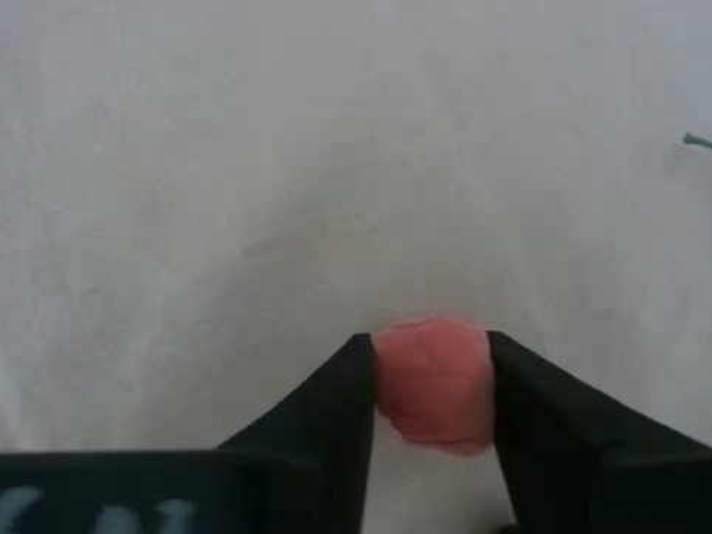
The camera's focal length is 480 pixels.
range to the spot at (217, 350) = 4.6 inches
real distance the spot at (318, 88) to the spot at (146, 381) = 3.2 inches
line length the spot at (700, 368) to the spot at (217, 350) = 4.7 inches
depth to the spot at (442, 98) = 4.7 inches
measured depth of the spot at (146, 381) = 4.6 inches
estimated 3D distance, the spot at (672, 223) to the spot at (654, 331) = 1.1 inches
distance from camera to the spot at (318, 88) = 4.8 inches
